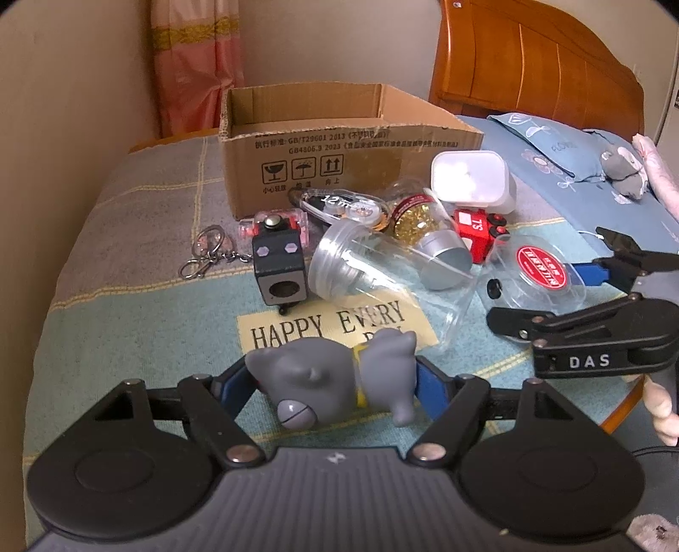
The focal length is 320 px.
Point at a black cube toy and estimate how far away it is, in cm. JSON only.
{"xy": [276, 238], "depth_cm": 17.4}
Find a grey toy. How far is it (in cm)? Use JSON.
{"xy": [314, 382], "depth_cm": 11.6}
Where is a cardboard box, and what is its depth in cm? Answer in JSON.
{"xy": [302, 135], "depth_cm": 22.0}
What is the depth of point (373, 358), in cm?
13.2
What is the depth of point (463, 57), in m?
0.811
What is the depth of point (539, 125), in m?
0.818
